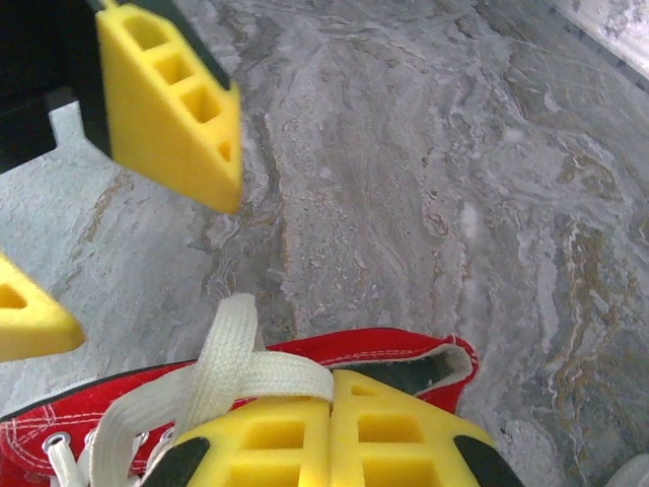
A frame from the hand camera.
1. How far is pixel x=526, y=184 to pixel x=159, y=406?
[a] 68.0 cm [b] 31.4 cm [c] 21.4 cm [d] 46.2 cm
b
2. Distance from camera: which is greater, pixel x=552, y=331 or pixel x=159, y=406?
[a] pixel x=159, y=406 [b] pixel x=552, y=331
b
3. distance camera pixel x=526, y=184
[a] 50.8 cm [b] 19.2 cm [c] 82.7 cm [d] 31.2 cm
d
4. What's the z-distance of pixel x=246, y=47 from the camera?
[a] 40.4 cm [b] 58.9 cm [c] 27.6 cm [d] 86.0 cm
a
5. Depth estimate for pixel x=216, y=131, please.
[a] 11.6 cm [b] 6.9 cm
a
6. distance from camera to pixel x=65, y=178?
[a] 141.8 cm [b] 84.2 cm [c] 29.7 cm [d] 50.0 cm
c
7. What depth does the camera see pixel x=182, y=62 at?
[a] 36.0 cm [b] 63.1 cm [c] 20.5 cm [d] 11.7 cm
d
